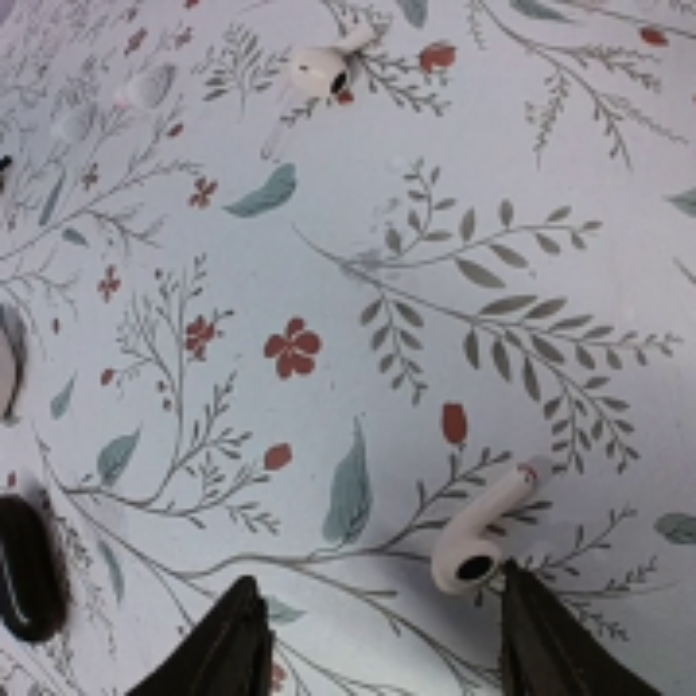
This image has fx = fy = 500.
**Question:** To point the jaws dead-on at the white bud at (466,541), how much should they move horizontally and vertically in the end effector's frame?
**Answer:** 17 mm to the right / 8 mm up

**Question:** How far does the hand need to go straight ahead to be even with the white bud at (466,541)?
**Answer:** 9 mm

